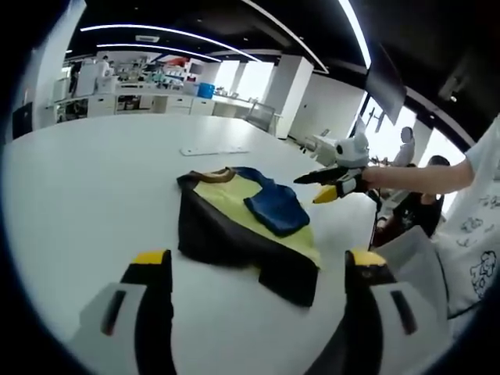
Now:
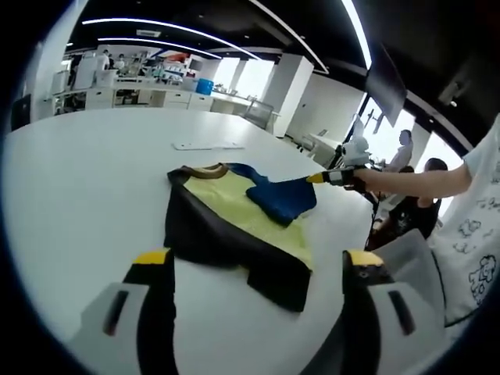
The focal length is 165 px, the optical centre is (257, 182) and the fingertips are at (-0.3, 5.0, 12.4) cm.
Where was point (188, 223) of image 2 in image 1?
[201, 227]
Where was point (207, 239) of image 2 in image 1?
[219, 241]
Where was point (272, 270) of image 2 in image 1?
[282, 268]
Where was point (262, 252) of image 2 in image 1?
[273, 252]
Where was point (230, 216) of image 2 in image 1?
[241, 219]
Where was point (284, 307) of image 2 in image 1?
[293, 303]
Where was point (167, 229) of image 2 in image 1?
[180, 233]
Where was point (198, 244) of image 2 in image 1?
[211, 245]
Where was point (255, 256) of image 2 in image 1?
[266, 256]
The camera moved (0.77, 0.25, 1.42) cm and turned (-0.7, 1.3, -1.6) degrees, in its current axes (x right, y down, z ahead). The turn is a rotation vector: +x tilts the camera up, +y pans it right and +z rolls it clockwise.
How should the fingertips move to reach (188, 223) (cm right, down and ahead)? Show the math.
Match in image 1: (201, 227)
Lens distortion: small
Corrected for the turn = (201, 227) rotated by (0.7, -1.3, 1.6) degrees = (196, 224)
Parallax in x = 196 − 188 = 8 px, too small to triangulate
Depth ≈ 24.4 cm
Right of the camera ≈ -11.1 cm
Down from the camera ≈ 6.6 cm
Offset = (right, down, depth) − fingertips = (-11.1, 6.6, 24.4) − (-0.3, 5.0, 12.4) = (-10.8, 1.6, 12.0) cm
Is that point where the fingertips would close? no
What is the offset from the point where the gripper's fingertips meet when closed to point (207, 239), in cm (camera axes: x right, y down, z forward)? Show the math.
Match in image 1: (219, 241)
Lens distortion: small
Corrected for the turn = (219, 241) rotated by (0.7, -1.3, 1.6) degrees = (214, 238)
Parallax in x = 214 − 207 = 7 px, too small to triangulate
Depth ≈ 22.9 cm
Right of the camera ≈ -7.5 cm
Down from the camera ≈ 8.5 cm
Offset = (right, down, depth) − fingertips = (-7.5, 8.5, 22.9) − (-0.3, 5.0, 12.4) = (-7.2, 3.5, 10.5) cm
Is that point where the fingertips would close? no
